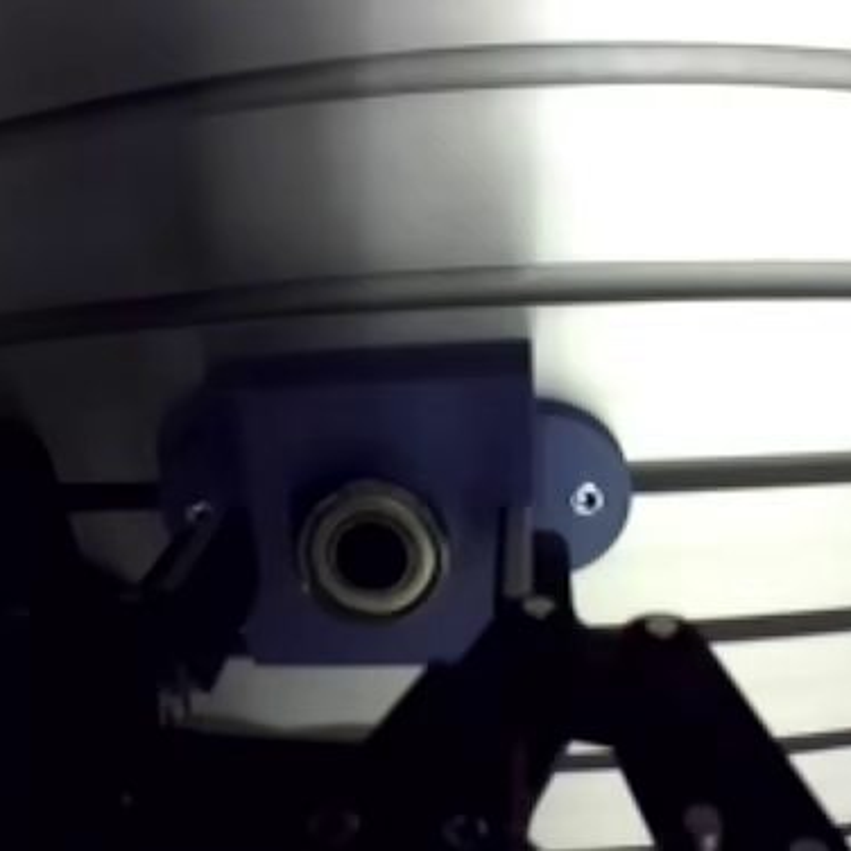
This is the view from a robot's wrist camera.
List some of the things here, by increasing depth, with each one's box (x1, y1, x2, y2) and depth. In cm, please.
- metal ring: [299, 480, 448, 620]; 18.2 cm
- blue mounting block: [163, 342, 629, 665]; 18.3 cm

